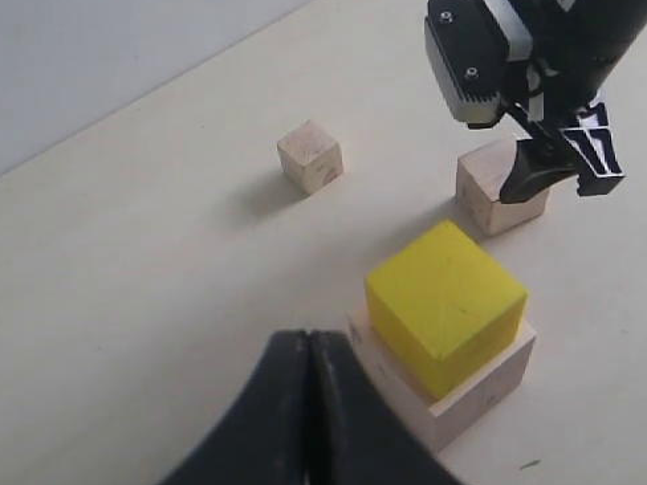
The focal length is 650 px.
If I'm looking through this camera, how far away is the spot at pixel (93, 13) in meters? -> Looking through the camera, the spot at pixel (93, 13) is about 0.565 m away.
Give the pixel coordinates of the bright yellow cube. -> (443, 300)
Give a pixel on a small wood cube, and its distance along the optical axis in meters. -> (310, 155), 0.530 m
Find the large pale wood cube. Give the pixel, then the depth in meters. -> (485, 384), 0.391 m
